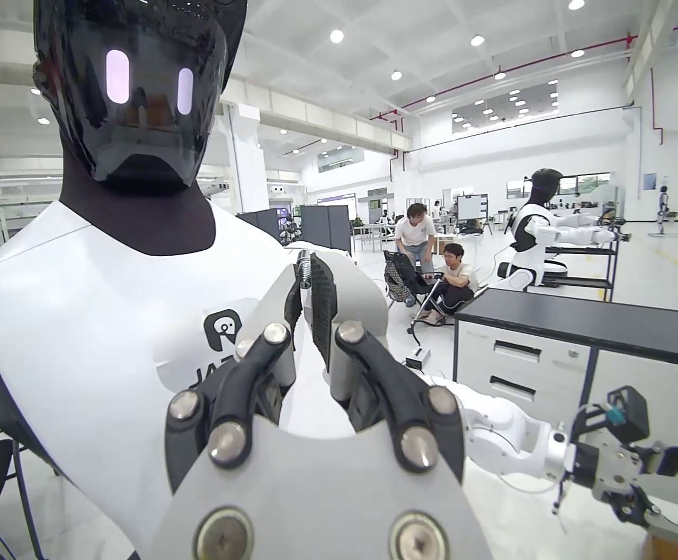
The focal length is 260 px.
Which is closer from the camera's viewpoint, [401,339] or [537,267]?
[537,267]

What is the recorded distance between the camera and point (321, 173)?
22.166ft

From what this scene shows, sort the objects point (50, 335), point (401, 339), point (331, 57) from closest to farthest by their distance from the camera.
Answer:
point (50, 335)
point (401, 339)
point (331, 57)

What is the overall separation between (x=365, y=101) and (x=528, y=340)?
21.872ft

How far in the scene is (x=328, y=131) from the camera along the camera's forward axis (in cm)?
591.2

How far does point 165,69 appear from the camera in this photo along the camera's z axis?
7.81 inches

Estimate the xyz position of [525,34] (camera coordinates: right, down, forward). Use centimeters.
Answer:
(357.1, -418.8, 397.0)

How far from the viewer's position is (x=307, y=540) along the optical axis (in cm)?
4.4

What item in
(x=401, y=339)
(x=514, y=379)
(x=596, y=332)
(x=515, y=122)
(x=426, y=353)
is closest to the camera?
(x=596, y=332)

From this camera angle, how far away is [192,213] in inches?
10.72

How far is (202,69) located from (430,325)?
277.2 cm

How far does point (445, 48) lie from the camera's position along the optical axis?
171.49 inches

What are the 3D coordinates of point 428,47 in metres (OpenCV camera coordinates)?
(1.880, -4.021, 4.313)

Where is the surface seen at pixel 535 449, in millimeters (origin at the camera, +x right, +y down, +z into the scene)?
(296, 249, 325)

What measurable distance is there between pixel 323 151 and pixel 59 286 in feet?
23.885

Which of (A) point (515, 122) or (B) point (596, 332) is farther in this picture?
(A) point (515, 122)

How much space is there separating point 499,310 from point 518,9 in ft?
18.366

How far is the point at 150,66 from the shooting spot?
0.191 m

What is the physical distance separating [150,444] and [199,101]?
288 mm

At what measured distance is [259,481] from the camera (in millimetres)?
52

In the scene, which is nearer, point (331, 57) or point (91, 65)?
point (91, 65)

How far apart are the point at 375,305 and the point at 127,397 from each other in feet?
0.614

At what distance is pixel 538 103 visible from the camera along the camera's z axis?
510.4 cm
